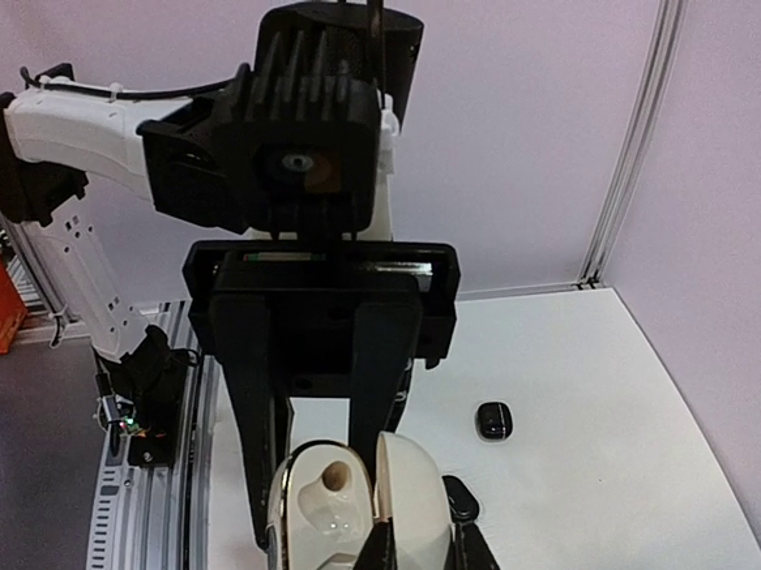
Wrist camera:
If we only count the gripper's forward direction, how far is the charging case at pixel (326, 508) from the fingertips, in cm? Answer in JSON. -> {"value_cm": 0.6}
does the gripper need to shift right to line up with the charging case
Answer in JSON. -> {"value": false}
